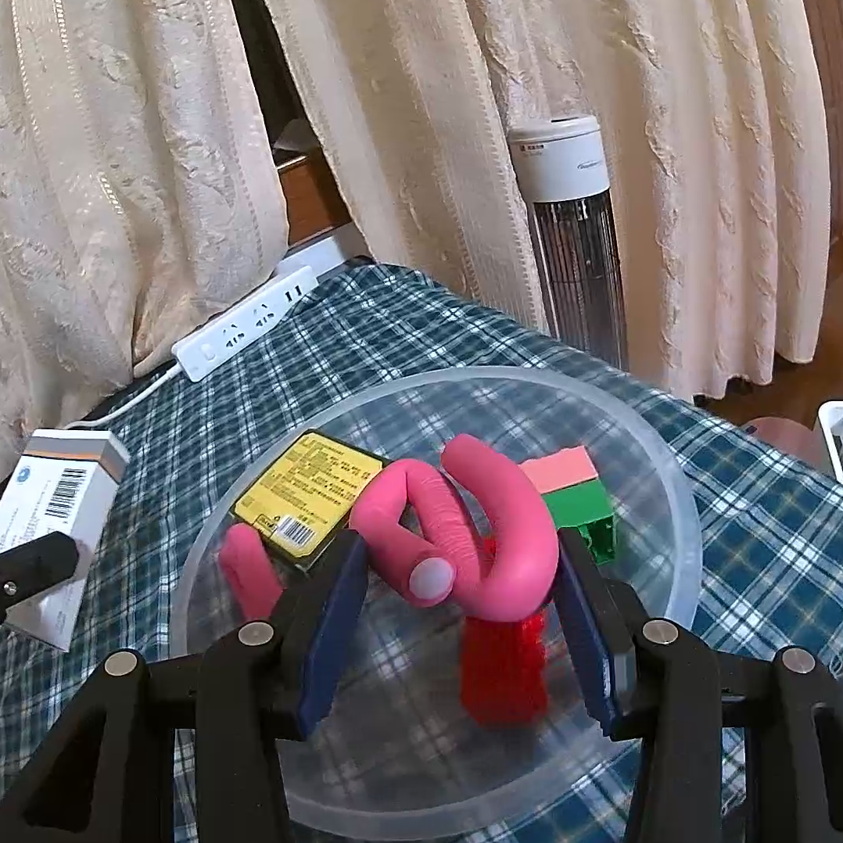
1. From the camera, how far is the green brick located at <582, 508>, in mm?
Somewhere near 170 mm.
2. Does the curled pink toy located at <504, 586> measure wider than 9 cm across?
No
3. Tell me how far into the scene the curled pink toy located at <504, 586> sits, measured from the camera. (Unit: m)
It's roughly 0.11 m from the lens.
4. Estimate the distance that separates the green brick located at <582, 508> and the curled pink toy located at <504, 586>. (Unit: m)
It's about 0.07 m.
